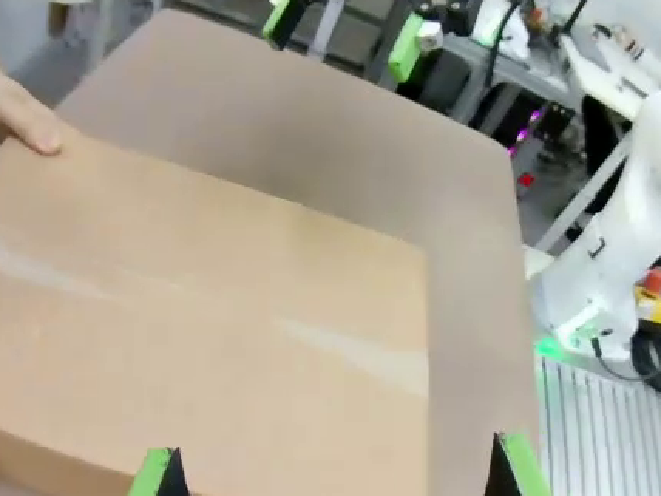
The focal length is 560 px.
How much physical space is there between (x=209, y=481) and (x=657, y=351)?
90.3 cm

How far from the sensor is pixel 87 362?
0.975 feet

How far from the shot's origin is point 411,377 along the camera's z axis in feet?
1.236

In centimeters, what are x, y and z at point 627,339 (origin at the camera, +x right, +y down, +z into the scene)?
(49.3, 14.0, 82.8)

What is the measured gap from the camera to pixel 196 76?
0.716 metres

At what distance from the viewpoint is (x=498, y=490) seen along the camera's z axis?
0.126m

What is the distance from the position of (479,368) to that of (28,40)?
2.116 m

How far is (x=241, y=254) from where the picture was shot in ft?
1.302

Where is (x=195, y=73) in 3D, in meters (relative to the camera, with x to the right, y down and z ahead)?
(-0.181, -0.240, 0.721)

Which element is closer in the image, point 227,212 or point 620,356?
point 227,212

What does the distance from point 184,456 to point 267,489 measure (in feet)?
0.163

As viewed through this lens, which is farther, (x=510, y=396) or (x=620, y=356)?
(x=620, y=356)

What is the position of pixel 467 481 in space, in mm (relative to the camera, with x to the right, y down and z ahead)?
(123, 203, 452)

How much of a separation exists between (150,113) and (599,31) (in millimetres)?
2325

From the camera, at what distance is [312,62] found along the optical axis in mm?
848

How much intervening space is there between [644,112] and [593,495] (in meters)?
0.538

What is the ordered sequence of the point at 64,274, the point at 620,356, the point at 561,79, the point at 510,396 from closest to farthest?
1. the point at 64,274
2. the point at 510,396
3. the point at 620,356
4. the point at 561,79

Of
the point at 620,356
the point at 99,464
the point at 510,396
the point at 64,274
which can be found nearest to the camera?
the point at 99,464

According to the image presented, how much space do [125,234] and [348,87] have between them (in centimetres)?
54.7

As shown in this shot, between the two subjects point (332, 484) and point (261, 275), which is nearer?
point (332, 484)

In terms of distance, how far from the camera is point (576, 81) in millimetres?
1672

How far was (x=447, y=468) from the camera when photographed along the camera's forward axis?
45.3cm

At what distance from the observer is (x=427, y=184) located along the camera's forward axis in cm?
72.7
